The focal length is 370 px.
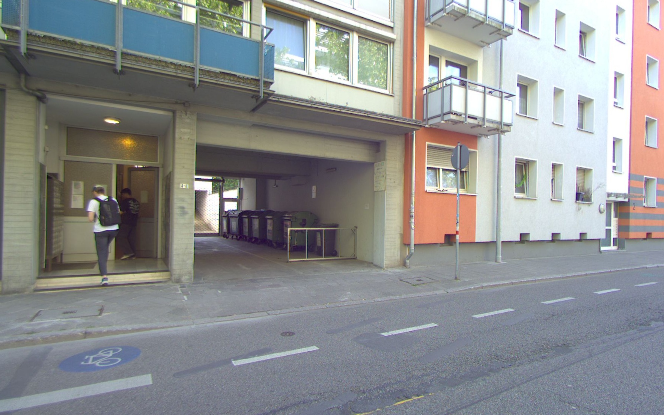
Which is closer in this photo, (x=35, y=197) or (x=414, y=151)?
(x=35, y=197)

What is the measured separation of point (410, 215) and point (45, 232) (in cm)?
817

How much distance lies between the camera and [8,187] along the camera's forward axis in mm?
6337

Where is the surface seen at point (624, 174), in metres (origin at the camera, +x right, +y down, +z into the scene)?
(13.21, -1.44, 16.29)

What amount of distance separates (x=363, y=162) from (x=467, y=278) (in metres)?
4.51

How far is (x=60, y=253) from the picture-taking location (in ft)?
28.5

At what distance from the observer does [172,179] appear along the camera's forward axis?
7510 mm

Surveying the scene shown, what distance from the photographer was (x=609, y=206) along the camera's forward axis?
54.1 ft

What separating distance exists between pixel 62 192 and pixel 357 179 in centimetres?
754

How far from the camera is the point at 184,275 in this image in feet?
24.9

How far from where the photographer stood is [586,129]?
14.6 m

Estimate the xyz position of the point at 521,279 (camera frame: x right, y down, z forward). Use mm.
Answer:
(4729, 1733, 9056)

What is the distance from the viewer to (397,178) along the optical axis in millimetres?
10225

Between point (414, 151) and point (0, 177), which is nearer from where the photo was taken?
point (0, 177)

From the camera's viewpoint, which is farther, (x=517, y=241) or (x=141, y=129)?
(x=517, y=241)

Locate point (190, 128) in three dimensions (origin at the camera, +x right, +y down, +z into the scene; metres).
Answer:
(-2.87, -1.55, 7.65)

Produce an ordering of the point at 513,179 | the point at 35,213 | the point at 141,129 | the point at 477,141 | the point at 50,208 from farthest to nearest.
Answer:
the point at 513,179, the point at 477,141, the point at 141,129, the point at 50,208, the point at 35,213

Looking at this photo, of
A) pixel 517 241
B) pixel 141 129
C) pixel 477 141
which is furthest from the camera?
pixel 517 241

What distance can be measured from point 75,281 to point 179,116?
3.56 meters

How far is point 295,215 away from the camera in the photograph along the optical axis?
13.2 metres

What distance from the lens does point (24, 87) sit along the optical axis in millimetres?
6352

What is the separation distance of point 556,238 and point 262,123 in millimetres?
11909

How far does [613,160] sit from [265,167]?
604 inches
